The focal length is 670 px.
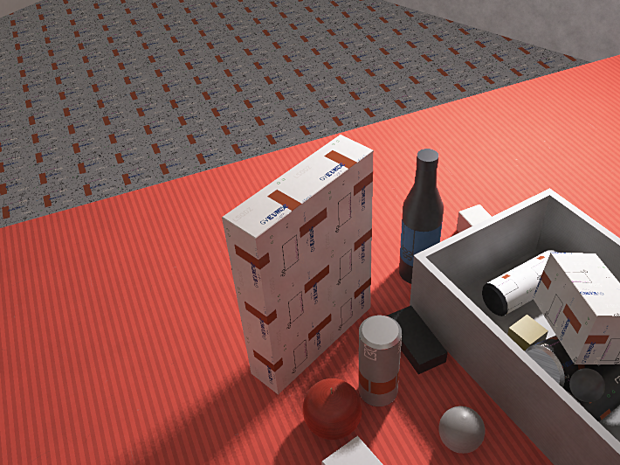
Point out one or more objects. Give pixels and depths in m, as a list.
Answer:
- block (418, 341): 0.939 m
- can (379, 360): 0.818 m
- cube (527, 332): 0.920 m
- bottle (421, 212): 0.950 m

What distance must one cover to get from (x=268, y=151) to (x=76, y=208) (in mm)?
1618

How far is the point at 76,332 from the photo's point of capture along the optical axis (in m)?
1.01

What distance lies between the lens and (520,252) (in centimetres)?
106.5

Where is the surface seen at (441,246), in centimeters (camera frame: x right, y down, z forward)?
(18.5, 1.9, 93.9)

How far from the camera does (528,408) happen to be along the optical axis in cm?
82.2

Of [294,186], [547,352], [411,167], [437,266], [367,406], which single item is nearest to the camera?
[294,186]

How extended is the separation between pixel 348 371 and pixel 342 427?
0.412ft

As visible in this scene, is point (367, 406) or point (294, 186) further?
point (367, 406)

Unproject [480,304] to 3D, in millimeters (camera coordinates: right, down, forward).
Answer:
(259, 109, 1009)

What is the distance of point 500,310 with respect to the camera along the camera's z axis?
96.9 cm

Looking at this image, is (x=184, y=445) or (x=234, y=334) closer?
(x=184, y=445)

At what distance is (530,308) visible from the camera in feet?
3.27

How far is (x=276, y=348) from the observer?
0.85 meters

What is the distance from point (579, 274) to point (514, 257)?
9.38 inches

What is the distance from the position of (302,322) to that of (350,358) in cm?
12.1

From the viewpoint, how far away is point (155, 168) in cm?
275.0

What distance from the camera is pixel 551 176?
1227 millimetres
